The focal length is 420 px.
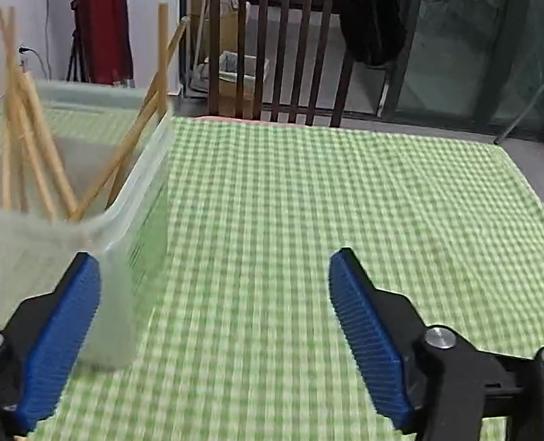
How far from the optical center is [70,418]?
26.9cm

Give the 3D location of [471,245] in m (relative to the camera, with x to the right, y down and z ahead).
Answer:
(0.234, 0.037, 0.457)

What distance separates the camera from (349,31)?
95.0 cm

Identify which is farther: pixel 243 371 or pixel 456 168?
pixel 456 168

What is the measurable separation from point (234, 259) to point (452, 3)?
2013 millimetres

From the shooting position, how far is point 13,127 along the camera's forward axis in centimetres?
27.6

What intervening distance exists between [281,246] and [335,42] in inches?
102.50

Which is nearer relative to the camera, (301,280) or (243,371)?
(243,371)

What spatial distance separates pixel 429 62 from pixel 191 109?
4.258 feet

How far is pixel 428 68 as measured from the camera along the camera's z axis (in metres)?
2.065

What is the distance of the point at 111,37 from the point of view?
4.899 ft

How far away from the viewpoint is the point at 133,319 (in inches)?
11.09

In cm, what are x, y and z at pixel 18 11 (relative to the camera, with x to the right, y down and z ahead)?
(-98.0, -78.6, 126.9)

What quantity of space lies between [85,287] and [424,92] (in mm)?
2348

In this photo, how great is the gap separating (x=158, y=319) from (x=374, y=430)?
20.3cm

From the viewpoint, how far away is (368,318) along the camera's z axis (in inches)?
3.63

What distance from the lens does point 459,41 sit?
193.6cm

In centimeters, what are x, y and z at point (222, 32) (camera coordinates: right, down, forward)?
(-26.0, -103.5, 215.2)

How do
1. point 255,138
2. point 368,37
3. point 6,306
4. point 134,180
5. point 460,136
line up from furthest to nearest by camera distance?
point 460,136 → point 368,37 → point 255,138 → point 6,306 → point 134,180

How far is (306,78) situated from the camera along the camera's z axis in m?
2.374

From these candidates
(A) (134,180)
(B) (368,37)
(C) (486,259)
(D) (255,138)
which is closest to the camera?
(A) (134,180)

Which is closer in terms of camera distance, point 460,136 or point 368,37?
point 368,37

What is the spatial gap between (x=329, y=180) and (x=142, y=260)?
0.985 feet
